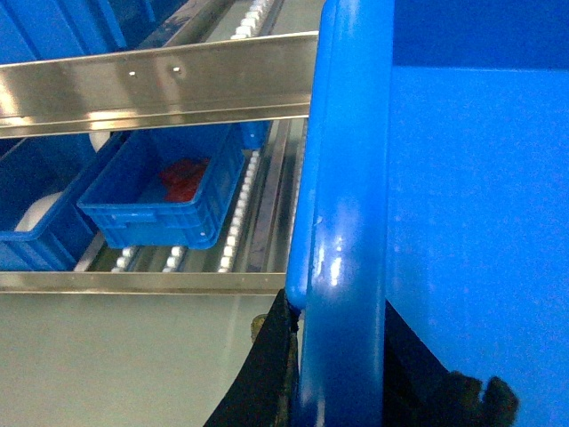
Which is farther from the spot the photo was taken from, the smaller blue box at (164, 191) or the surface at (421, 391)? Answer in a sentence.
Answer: The smaller blue box at (164, 191) lies farther out.
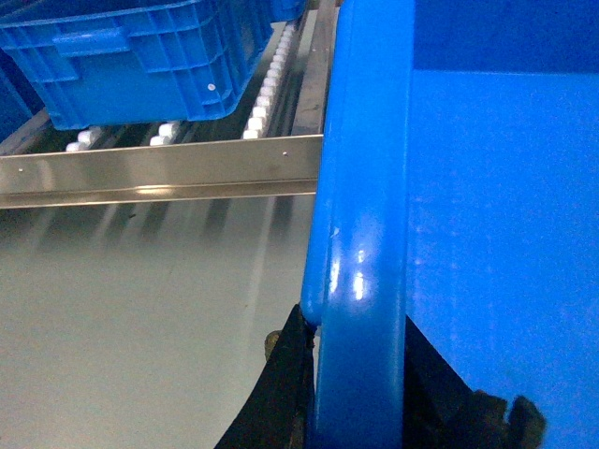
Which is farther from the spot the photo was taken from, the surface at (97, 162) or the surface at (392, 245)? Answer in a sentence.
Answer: The surface at (97, 162) lies farther out.
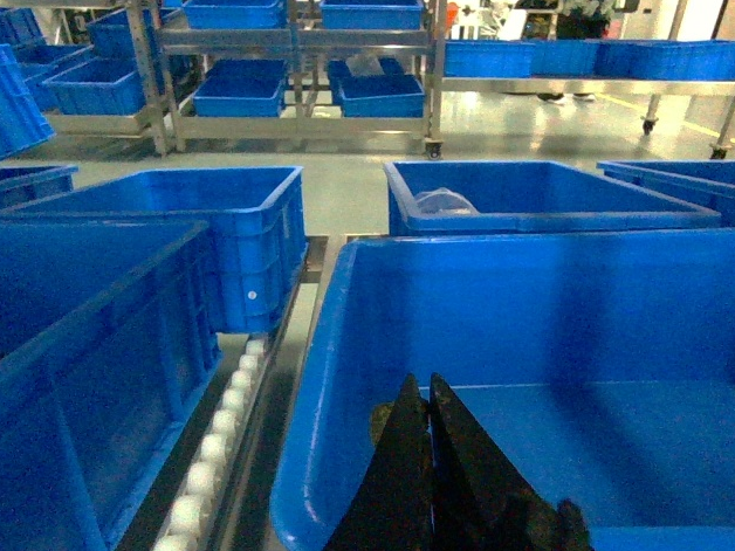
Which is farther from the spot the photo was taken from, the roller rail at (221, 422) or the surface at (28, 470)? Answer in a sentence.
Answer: The roller rail at (221, 422) lies farther out.
